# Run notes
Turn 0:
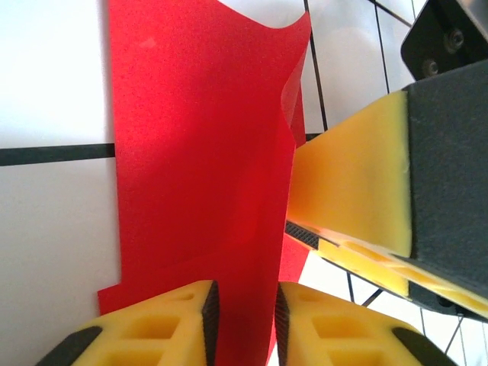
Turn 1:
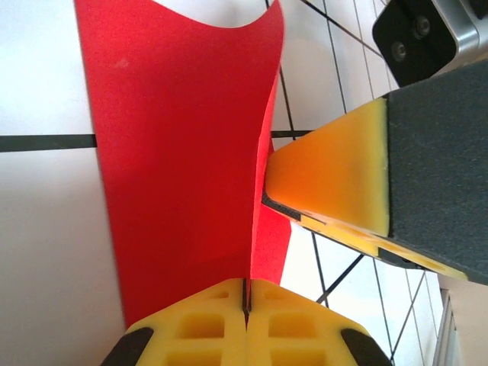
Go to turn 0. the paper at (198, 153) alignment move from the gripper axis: 2 centimeters to the left and 4 centimeters up.
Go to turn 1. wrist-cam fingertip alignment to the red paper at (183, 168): 2 centimeters to the left and 3 centimeters up.
